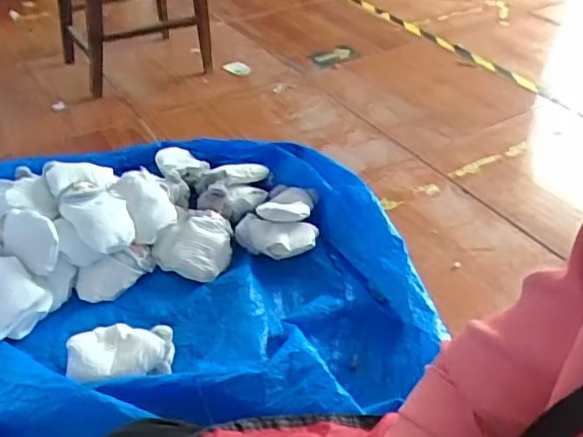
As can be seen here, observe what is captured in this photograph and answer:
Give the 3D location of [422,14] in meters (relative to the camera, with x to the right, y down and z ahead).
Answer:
(0.477, -0.746, 2.076)

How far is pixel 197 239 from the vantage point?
1.186m

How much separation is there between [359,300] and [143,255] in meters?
0.449

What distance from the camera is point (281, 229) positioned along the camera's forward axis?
123.2cm

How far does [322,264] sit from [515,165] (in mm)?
718

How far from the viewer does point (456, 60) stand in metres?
1.838

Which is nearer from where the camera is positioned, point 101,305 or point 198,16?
point 101,305

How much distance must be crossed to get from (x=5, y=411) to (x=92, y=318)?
249mm

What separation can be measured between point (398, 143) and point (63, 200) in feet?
3.026

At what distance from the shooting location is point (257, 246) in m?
1.214

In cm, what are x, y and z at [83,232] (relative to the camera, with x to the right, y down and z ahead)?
(-40.2, 2.8, 108.6)

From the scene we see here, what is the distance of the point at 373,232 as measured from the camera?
118.8 cm

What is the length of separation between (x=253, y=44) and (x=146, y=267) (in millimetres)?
1025

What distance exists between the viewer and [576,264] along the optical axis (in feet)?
0.899

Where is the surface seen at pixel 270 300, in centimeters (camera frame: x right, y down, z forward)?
(-4.3, 16.3, 112.8)

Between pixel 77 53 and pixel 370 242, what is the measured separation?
1092 mm

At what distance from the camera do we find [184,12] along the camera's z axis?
5.747 ft

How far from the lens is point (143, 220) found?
1.151 metres

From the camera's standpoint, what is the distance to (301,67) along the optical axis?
1883mm

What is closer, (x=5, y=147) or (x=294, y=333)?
(x=294, y=333)

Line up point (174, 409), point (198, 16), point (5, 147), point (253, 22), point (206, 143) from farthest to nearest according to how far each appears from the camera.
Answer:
point (253, 22) > point (198, 16) > point (5, 147) > point (206, 143) > point (174, 409)

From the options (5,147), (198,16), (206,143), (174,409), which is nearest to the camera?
(174,409)

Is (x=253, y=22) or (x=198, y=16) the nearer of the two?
(x=198, y=16)
